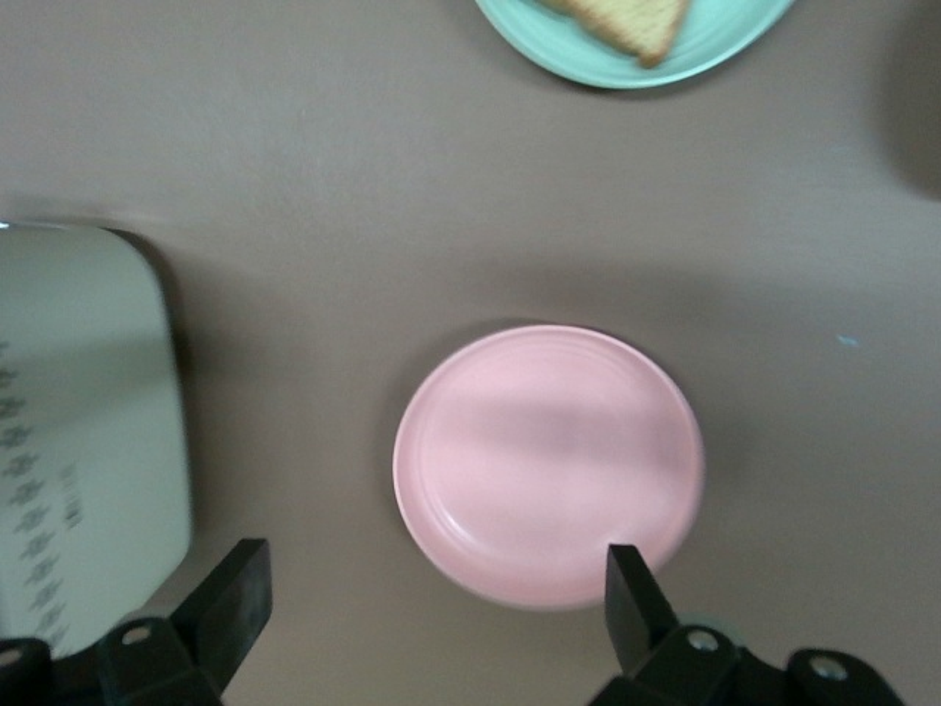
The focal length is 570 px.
The pale pink plate located at (550, 447) stays where it is. Does the light blue plate located at (721, 28) need to be moved left or right to reach it?
Left.
For the pale pink plate located at (550, 447) to reach the light blue plate located at (721, 28), which vertical direction in the image does it need to move?
Up.
Would advancing the gripper 160 mm along its pointing direction leave the fingertips short of the point level with the pale pink plate located at (550, 447)?
Yes.
